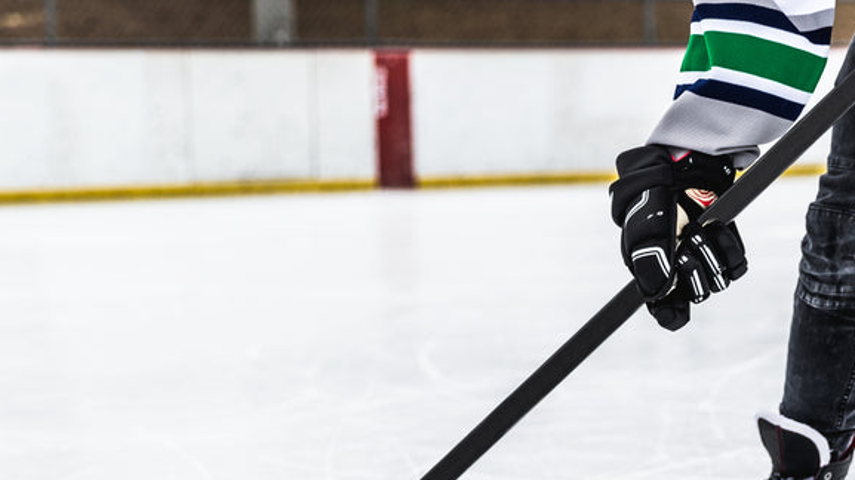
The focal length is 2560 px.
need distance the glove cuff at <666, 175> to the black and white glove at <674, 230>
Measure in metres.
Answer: 0.07 meters
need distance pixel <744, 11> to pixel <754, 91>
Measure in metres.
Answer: 0.09 meters
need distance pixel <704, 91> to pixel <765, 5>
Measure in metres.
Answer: 0.12 meters
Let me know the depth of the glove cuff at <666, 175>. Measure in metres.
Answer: 2.87 meters
